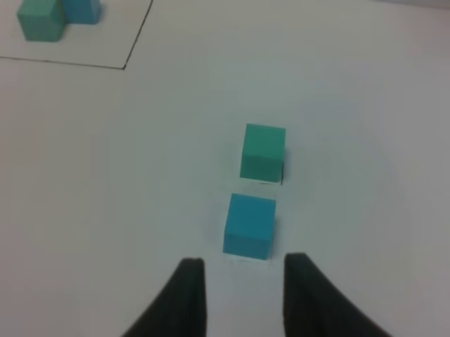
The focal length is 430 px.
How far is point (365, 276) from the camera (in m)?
0.384
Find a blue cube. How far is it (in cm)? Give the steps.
Location: (250, 225)
Endpoints: (245, 257), (254, 197)
Size in pixels = sqrt((254 - 245)^2 + (257 - 197)^2) = 61 px
Real size: about 5.5 cm
Depth = focal length * real size / size in pixels = 430 * 5.5 / 61 = 38.8 cm
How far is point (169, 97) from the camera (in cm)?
51.5
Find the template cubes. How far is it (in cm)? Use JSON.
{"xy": [44, 20], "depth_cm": 55.0}
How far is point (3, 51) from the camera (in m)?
0.553
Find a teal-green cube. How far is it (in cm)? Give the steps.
Location: (264, 151)
Endpoints: (260, 179), (267, 126)
Size in pixels = sqrt((267 - 260)^2 + (179 - 126)^2) = 53 px
Real size: about 5.5 cm
Depth = focal length * real size / size in pixels = 430 * 5.5 / 53 = 44.6 cm
